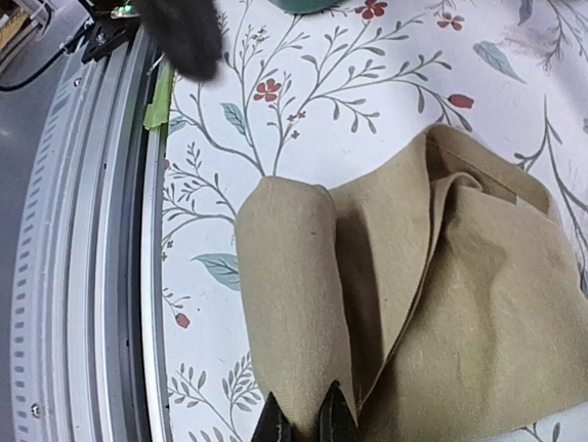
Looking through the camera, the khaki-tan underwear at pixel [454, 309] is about 0.099 meters away.
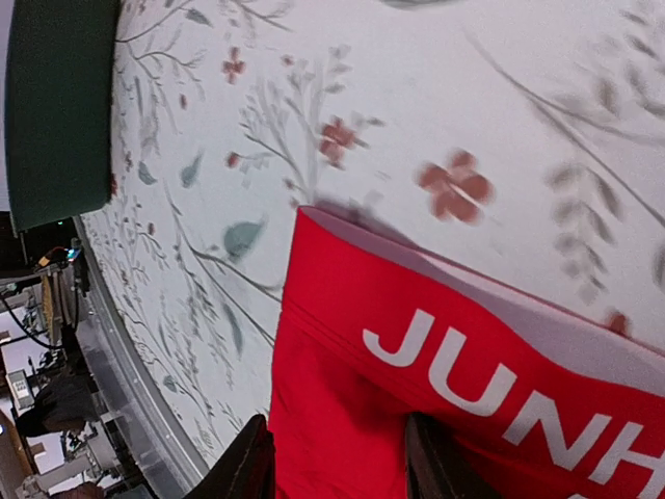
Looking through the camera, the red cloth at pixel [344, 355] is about 0.101 meters away.
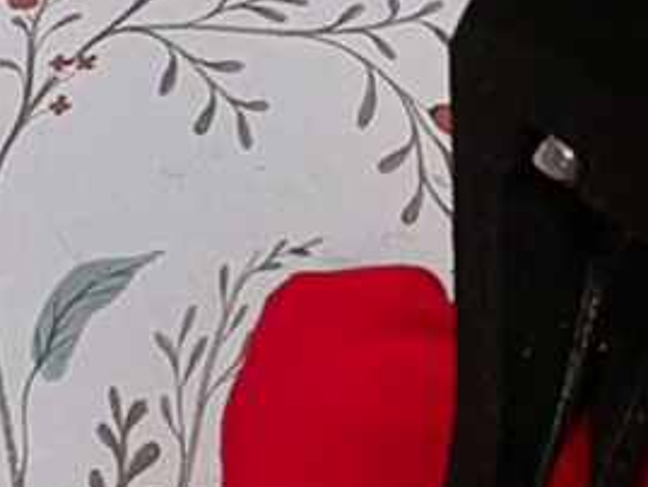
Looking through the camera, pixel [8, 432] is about 0.121 meters away.
